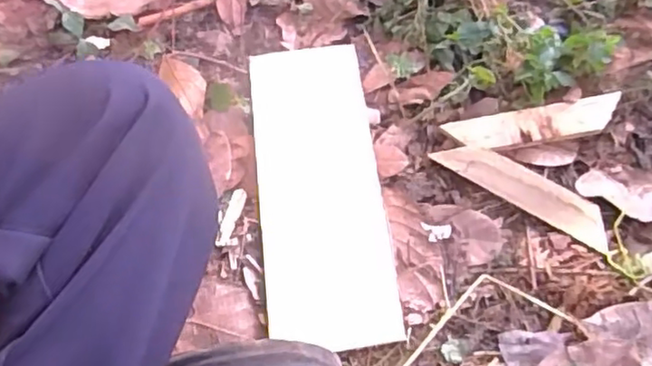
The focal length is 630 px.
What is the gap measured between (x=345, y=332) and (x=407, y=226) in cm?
11.0

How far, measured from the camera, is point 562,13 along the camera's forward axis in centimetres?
66.8

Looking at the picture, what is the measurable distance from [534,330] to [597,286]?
0.063 meters

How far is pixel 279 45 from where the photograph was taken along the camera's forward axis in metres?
0.681

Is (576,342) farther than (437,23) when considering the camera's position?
No

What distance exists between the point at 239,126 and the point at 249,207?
3.52 inches

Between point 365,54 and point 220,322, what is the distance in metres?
0.319

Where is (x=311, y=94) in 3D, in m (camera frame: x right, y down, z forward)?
(-0.015, -0.088, 0.630)

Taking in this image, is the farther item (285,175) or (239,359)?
(285,175)

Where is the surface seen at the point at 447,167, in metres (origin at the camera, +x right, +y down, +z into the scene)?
(0.112, -0.015, 0.581)

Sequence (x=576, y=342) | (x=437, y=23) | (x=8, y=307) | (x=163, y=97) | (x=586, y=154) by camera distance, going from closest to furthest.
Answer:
1. (x=8, y=307)
2. (x=163, y=97)
3. (x=576, y=342)
4. (x=586, y=154)
5. (x=437, y=23)

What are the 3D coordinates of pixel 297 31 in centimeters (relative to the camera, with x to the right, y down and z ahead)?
(-3.1, -16.7, 69.4)

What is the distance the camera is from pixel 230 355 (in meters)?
0.415

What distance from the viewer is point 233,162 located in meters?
0.604

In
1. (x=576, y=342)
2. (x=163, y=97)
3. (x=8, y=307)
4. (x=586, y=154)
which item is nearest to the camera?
(x=8, y=307)

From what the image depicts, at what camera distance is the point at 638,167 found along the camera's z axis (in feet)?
1.847

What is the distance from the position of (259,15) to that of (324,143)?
195 mm

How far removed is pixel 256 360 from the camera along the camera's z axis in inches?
16.34

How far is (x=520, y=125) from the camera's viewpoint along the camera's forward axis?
0.586m

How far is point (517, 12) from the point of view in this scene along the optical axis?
2.137ft

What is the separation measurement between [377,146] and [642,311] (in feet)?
0.867

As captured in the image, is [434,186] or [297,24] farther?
[297,24]

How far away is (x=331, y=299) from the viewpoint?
0.535m
